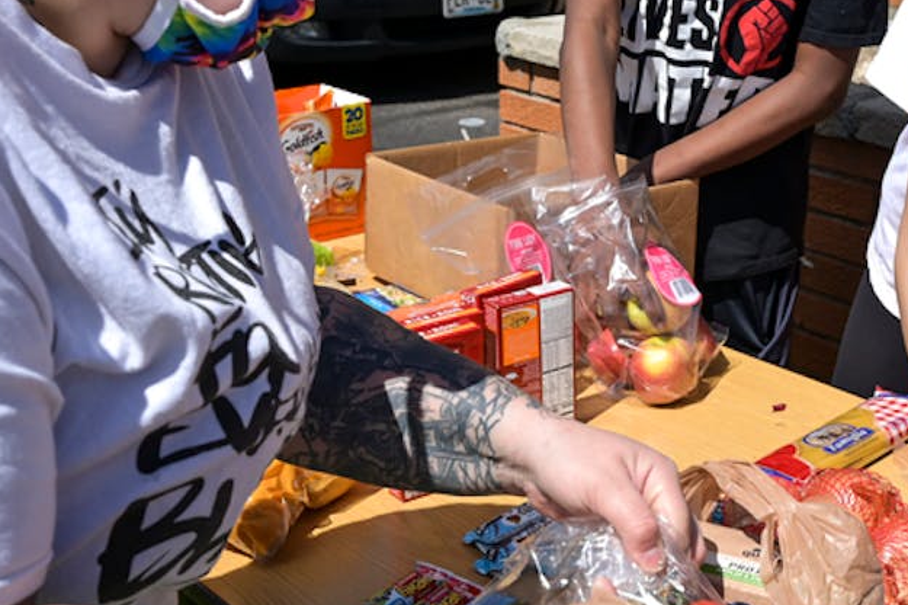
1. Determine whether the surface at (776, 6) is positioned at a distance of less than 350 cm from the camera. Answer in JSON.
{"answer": true}
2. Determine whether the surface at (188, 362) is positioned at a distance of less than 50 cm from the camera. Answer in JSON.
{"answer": false}
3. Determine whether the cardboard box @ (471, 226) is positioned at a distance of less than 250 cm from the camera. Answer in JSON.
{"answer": true}
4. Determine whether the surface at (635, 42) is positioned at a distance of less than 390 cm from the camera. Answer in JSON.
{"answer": true}
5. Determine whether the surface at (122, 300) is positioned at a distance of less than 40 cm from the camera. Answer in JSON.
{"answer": false}
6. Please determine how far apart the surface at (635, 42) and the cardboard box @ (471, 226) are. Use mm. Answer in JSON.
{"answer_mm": 382}
